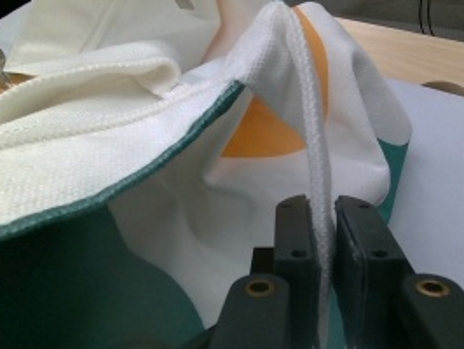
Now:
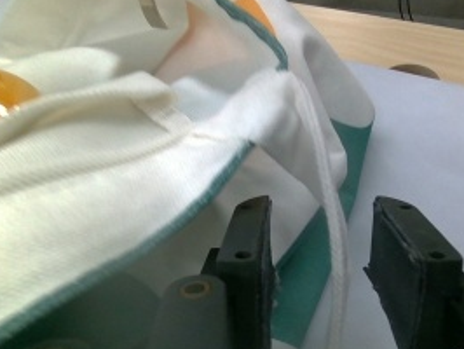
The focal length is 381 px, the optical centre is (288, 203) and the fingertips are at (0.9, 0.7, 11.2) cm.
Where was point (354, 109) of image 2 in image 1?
[394, 126]
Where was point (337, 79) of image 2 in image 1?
[379, 96]
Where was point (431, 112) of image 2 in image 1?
out of view
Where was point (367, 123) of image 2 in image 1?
[404, 140]
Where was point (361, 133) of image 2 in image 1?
[399, 151]
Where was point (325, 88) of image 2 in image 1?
[370, 104]
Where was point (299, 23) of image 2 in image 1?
[345, 38]
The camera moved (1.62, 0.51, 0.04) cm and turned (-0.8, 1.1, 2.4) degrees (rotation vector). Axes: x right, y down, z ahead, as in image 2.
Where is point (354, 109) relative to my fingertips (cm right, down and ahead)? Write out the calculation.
Match in image 1: (394, 126)
Lens distortion: small
Corrected for the turn = (394, 126) rotated by (0.8, -1.1, -2.4) degrees = (383, 117)
Parallax in x = 383 - 354 = 29 px
Pixels from centre = 383 - 288 = 95 px
Depth = (focal length · move right - pixels from centre · move ahead) / parallax = (381 · 1.62 - 95 · 0.04) / 29 = (617.22 - 3.8) / 29 = 613.42 / 29 = 21.2 cm
Right of the camera = (x - centre x) · depth / focal length = (354 - 288) · 21.2 / 381 = 3.7 cm
Down from the camera = (y - centre y) · depth / focal length = (109 - 203) · 21.2 / 381 = -5.2 cm
Offset = (right, down, depth) - fingertips = (3.7, -5.2, 21.2) - (0.9, 0.7, 11.2) = (2.8, -5.9, 10.0) cm
Between the fingers? no
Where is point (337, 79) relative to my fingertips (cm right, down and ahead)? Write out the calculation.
Match in image 1: (379, 96)
Lens distortion: small
Corrected for the turn = (379, 96) rotated by (0.8, -1.1, -2.4) degrees = (367, 87)
Parallax in x = 367 - 337 = 30 px
Pixels from centre = 367 - 288 = 79 px
Depth = (focal length · move right - pixels from centre · move ahead) / parallax = (381 · 1.62 - 79 · 0.04) / 30 = (617.22 - 3.16) / 30 = 614.06 / 30 = 20.5 cm
Right of the camera = (x - centre x) · depth / focal length = (337 - 288) · 20.5 / 381 = 2.6 cm
Down from the camera = (y - centre y) · depth / focal length = (79 - 203) · 20.5 / 381 = -6.7 cm
Offset = (right, down, depth) - fingertips = (2.6, -6.7, 20.5) - (0.9, 0.7, 11.2) = (1.7, -7.4, 9.3) cm
Between the fingers? no
